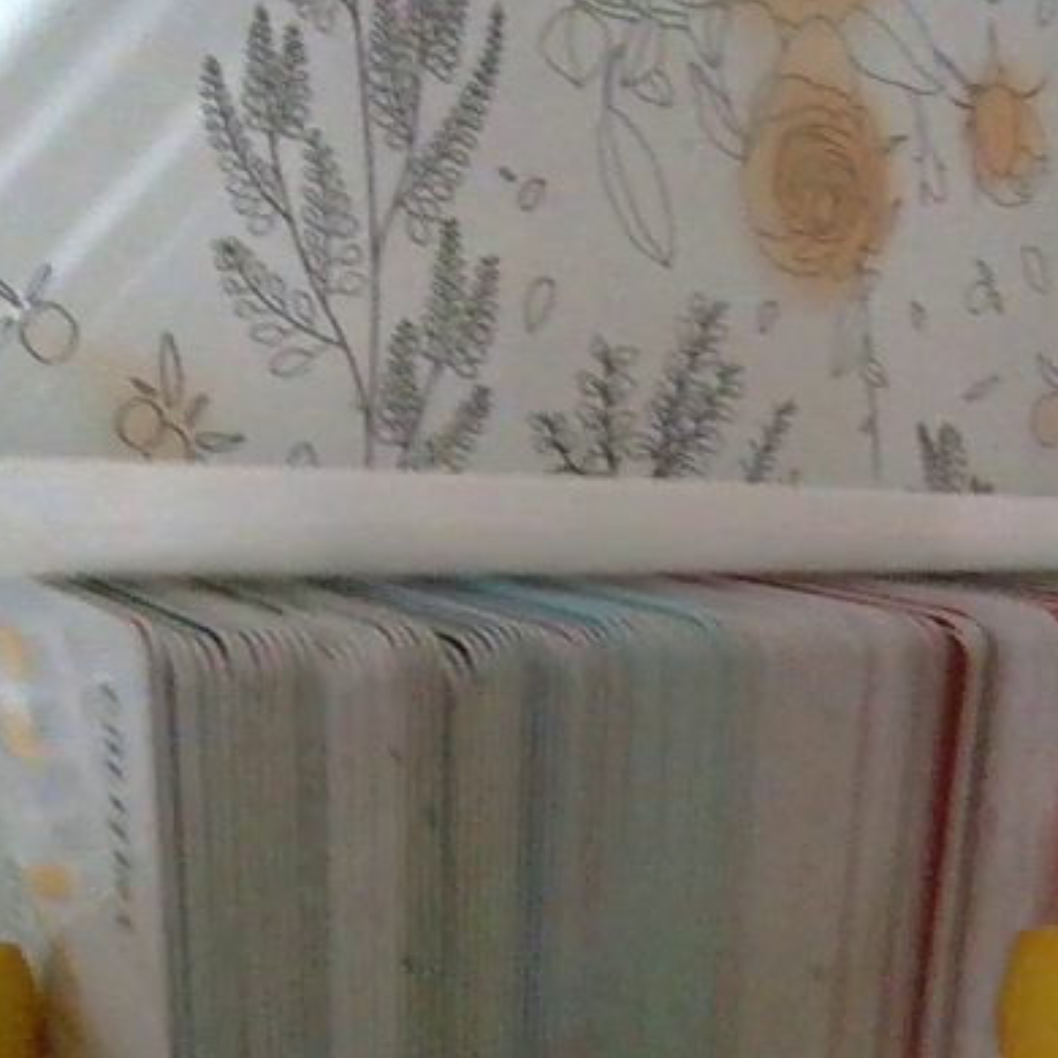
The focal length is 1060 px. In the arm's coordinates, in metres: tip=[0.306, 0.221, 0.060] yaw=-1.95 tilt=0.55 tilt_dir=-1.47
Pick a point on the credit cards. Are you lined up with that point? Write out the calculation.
Credit cards: pixel (581, 883)
Going straight down, the gripper lands at: (520, 986)
Offset right in the picture ≈ 0.000 m
Offset up in the picture ≈ 0.014 m
Picture right, in the arm's axes = (cos(yaw), sin(yaw)) = (cos(-1.95), sin(-1.95)) = (-0.370, -0.929)
Picture up, in the arm's axes = (-sin(yaw), cos(yaw)) = (0.929, -0.370)
Move = offset right × picture right + offset up × picture up = 0.000 × (-0.370, -0.929) + 0.014 × (0.929, -0.370) = (0.013, -0.005) m
New position = tip + move = (0.306, 0.221) + (0.013, -0.005) = (0.319, 0.216) m
Distance to move = √(0.013² + (-0.005)²) = 0.014 m
Lined up (within 0.02 m)? 0.014 < 0.02, so yes
